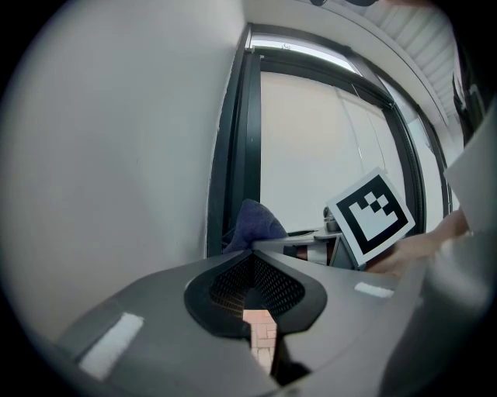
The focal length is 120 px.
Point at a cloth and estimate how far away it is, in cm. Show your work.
Pixel: (252, 226)
Edges: (241, 204), (254, 241)
Span in pixels = sqrt((254 - 241)^2 + (241 - 204)^2) = 39 px
Real span: about 5.6 cm
Depth = focal length * real span / span in pixels = 120 * 5.6 / 39 = 17.2 cm
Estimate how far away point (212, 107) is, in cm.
20.1
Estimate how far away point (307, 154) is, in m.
0.33
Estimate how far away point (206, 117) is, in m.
0.18
